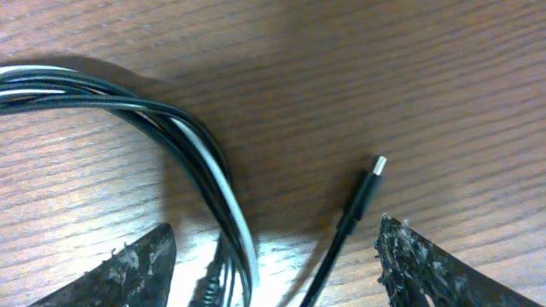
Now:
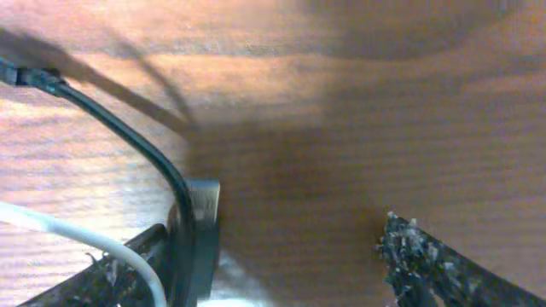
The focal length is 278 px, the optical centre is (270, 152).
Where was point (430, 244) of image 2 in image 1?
on the gripper
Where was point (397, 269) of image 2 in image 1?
on the gripper
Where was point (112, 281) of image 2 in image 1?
on the gripper
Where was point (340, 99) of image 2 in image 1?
out of view
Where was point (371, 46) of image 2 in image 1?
out of view
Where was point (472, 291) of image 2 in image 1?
on the gripper
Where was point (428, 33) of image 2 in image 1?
out of view
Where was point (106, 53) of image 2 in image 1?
out of view
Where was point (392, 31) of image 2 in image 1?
out of view
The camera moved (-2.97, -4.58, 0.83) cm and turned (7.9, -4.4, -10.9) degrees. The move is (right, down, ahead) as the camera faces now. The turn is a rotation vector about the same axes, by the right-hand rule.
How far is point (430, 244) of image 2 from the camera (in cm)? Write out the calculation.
Same point in image 1: it moves with the camera, so can't triangulate
Depth ≈ 8.0 cm
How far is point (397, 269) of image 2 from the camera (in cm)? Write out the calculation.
Same point in image 1: it moves with the camera, so can't triangulate
Depth ≈ 9.4 cm
